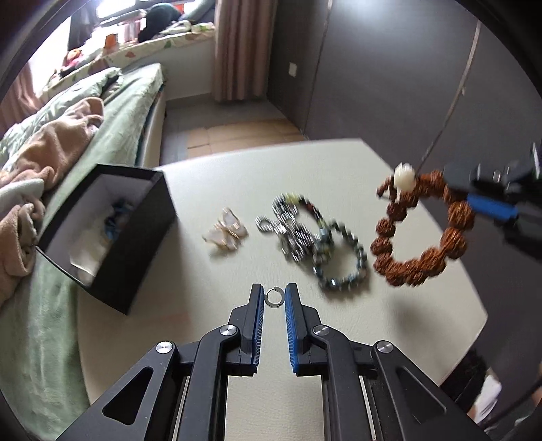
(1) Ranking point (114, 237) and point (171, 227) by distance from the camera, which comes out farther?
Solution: Of point (114, 237) and point (171, 227), the more distant from the viewpoint is point (171, 227).
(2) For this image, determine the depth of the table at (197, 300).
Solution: The camera depth at the table at (197, 300) is 15.4 cm.
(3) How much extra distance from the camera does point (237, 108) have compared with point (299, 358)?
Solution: The depth gap between point (299, 358) and the farther point (237, 108) is 125.3 cm.
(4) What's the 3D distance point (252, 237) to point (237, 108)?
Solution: The distance separating point (252, 237) and point (237, 108) is roughly 149.0 cm.
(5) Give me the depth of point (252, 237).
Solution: Point (252, 237) is at a depth of 19.3 cm.
